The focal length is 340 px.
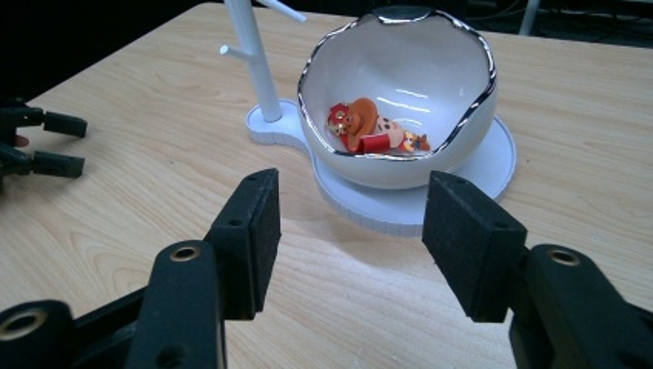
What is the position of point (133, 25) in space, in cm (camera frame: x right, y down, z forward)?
(-53.5, -44.2, 92.2)

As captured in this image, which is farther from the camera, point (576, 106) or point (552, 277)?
point (576, 106)

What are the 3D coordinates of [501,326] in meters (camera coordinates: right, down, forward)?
(0.104, 0.085, 0.197)

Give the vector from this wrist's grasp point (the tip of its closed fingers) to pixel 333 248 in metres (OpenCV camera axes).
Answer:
(-0.003, 0.041, 0.137)

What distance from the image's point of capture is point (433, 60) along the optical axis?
0.262 meters

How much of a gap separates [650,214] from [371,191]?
0.191m

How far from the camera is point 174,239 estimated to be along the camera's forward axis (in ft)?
0.913

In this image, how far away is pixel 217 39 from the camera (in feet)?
1.752

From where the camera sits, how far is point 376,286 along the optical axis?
0.737 feet

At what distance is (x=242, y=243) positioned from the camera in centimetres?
7.3

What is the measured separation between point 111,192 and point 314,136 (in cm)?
23.5

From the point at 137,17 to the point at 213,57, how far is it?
0.624 metres

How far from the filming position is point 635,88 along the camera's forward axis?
31.3cm

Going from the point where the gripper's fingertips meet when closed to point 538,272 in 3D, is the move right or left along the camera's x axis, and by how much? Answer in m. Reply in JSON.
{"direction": "right", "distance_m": 0.032}

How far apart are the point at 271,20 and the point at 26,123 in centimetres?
36.3

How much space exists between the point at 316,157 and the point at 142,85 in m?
0.328

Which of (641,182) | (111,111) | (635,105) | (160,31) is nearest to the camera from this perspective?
(641,182)

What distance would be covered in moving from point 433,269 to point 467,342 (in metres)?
0.048

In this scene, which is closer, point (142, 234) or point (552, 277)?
point (552, 277)

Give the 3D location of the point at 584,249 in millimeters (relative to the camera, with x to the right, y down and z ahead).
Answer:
(171, 44, 220)

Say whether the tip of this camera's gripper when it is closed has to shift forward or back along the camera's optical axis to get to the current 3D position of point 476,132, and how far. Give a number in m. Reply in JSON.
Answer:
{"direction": "forward", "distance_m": 0.093}

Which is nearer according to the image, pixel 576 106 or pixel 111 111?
pixel 576 106

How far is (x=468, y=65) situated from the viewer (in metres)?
0.235

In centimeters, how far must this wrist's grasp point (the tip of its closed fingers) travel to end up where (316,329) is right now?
13.3

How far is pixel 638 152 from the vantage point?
0.865 feet

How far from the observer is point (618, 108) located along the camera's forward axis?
29.9cm

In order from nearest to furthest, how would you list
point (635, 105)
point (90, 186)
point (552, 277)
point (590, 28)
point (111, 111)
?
1. point (552, 277)
2. point (635, 105)
3. point (90, 186)
4. point (111, 111)
5. point (590, 28)
